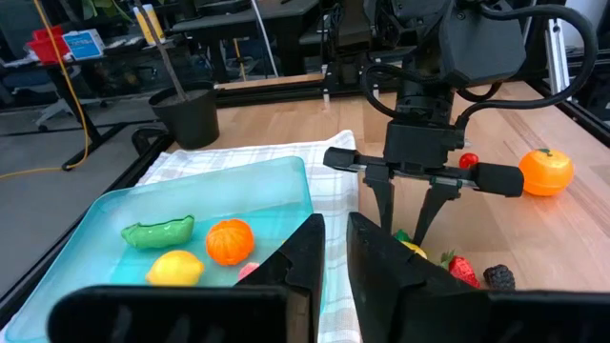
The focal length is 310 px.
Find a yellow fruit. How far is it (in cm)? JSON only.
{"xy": [176, 270], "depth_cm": 30.0}
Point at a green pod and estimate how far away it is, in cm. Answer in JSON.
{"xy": [162, 234], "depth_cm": 36.1}
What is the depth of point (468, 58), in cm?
22.1
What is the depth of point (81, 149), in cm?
265.8
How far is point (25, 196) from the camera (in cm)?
216.2
